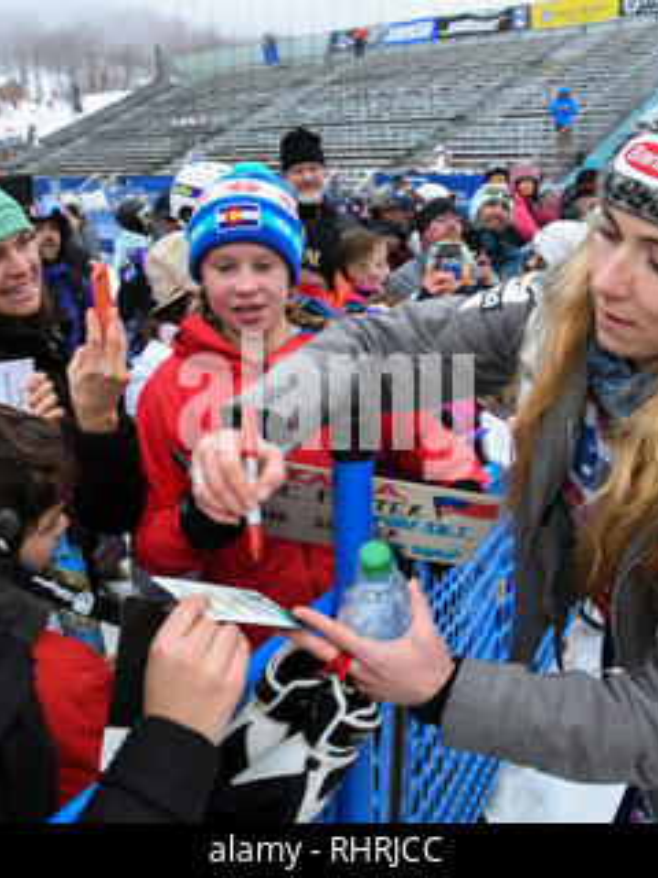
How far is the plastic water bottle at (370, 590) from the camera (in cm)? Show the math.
Opposite edges: (375, 539), (375, 640)
Real size ≈ 16.0 cm
Size in the image = 640 − 539 = 101 px
Focal length ≈ 720 px
Depth = focal length × real size / size in the image = 720 × 16.0 / 101 = 114.1 cm
